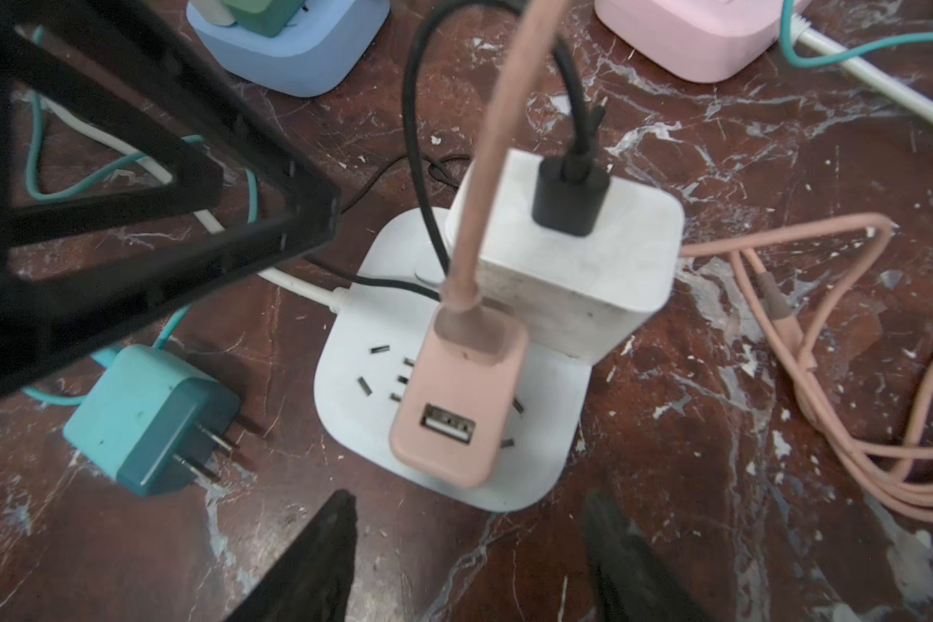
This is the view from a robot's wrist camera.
Q1. What is the depth value of the pink charger?
A: 3.9 cm B: 18.5 cm C: 40.4 cm D: 8.5 cm
A1. B

Q2. Can you see if the pink charger is left of the fingertips?
A: No B: Yes
A2. A

